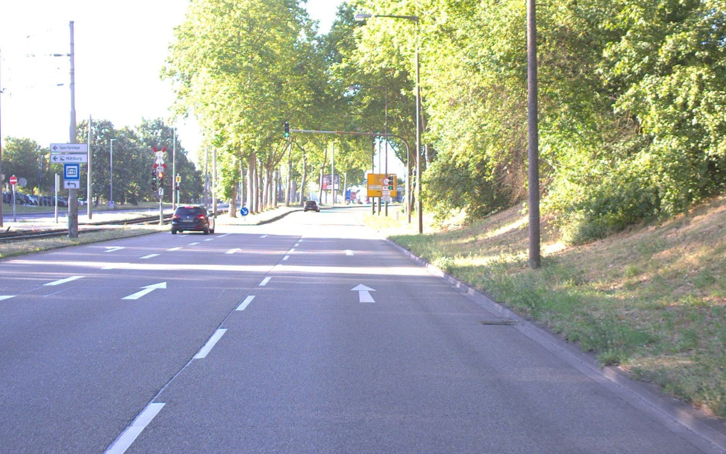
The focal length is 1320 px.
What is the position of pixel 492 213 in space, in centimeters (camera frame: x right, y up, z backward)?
(575, 58, -5859)

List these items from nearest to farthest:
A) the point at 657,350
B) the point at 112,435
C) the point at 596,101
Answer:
the point at 112,435, the point at 657,350, the point at 596,101

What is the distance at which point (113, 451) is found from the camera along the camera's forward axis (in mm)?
8429

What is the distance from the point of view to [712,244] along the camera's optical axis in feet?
72.0

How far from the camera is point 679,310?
16.9m

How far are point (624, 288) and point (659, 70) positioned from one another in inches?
370

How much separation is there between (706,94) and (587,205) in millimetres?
3701

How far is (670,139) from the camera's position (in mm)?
27603

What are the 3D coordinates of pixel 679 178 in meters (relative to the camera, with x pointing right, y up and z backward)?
(6.29, 0.95, -26.29)

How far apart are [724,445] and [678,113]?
19.8 meters

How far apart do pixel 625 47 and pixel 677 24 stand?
4.56 ft

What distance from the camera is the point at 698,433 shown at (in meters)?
9.14

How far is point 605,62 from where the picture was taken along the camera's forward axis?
1164 inches

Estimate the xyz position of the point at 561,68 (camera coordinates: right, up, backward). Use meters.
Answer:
(4.59, 3.65, -30.60)

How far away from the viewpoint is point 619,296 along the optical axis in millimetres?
19715

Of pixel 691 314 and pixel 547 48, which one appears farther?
pixel 547 48

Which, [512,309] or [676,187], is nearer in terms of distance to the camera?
[512,309]

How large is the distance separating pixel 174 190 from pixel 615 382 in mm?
64623

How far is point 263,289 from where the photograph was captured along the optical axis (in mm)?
24174

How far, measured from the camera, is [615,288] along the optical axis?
69.4 ft

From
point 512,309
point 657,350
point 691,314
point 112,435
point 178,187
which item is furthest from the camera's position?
point 178,187

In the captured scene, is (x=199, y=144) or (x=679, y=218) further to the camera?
(x=199, y=144)

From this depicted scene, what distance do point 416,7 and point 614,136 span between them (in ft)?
79.1
